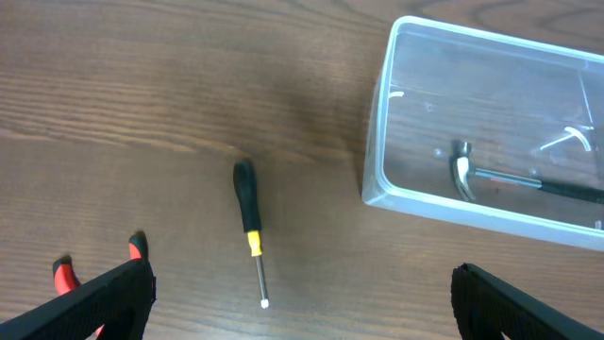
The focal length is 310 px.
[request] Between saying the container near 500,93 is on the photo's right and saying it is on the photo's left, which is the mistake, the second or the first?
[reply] The second.
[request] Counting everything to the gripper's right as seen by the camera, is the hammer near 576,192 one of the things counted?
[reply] Yes.
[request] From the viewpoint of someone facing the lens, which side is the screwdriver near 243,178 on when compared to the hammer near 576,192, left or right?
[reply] Right.
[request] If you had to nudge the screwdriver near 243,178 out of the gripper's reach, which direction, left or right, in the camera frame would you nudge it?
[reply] Left.
